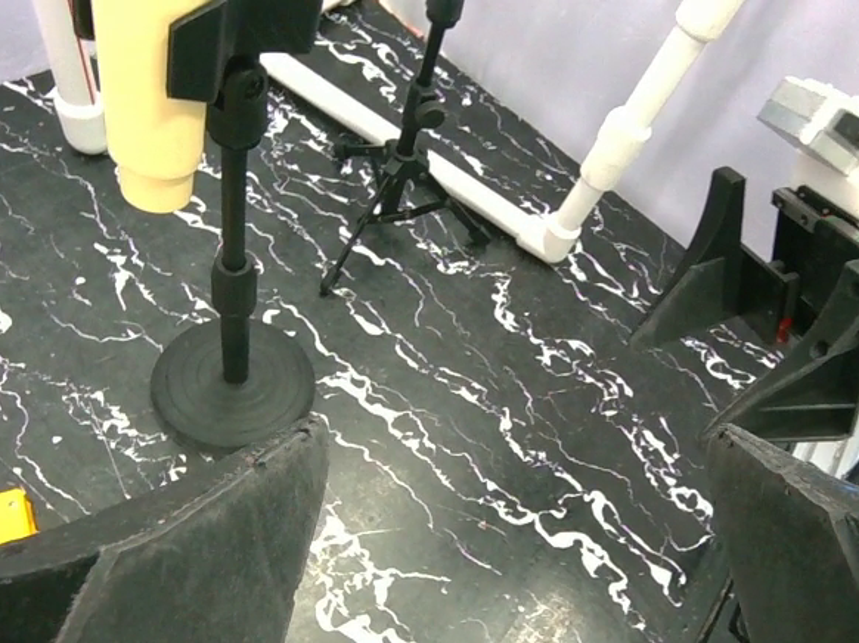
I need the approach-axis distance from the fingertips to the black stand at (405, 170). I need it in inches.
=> 14.5 inches
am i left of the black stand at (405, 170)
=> no
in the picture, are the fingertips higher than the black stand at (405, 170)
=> no
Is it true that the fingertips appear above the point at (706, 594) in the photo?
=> yes
